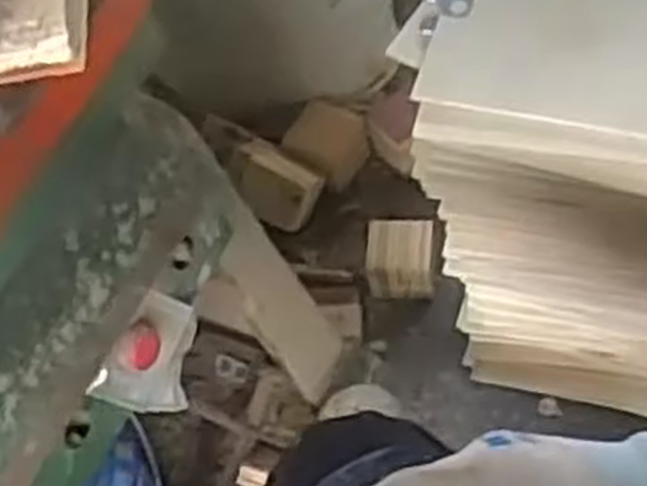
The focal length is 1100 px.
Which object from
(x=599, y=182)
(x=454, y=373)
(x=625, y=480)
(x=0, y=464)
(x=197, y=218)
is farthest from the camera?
(x=454, y=373)

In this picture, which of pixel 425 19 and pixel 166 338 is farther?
pixel 425 19

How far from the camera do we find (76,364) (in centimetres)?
69.7

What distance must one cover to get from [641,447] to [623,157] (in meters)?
0.522

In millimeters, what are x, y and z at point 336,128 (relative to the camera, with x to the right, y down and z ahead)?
(20, -167, 1633)

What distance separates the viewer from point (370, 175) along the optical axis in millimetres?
1648

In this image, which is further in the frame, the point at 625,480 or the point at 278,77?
the point at 278,77

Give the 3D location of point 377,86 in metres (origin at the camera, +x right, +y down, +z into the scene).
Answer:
(0.083, -0.240, 1.704)

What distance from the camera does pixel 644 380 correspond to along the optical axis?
1.371 meters

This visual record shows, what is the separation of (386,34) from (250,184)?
0.337 meters

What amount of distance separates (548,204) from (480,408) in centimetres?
45.7

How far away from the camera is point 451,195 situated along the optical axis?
3.692 ft

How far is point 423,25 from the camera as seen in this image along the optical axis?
107.7 cm

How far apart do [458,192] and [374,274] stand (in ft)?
1.339

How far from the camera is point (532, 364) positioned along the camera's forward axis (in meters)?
1.417

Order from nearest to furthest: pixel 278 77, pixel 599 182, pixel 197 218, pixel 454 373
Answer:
pixel 197 218 → pixel 599 182 → pixel 454 373 → pixel 278 77

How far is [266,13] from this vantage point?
1580 millimetres

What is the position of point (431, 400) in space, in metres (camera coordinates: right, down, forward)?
(0.144, 0.212, 1.471)

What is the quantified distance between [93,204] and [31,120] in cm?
9.0

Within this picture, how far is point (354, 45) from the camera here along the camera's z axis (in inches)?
65.60

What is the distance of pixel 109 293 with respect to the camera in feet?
2.383

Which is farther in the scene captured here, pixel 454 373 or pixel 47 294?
pixel 454 373

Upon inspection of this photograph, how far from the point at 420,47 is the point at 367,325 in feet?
1.763
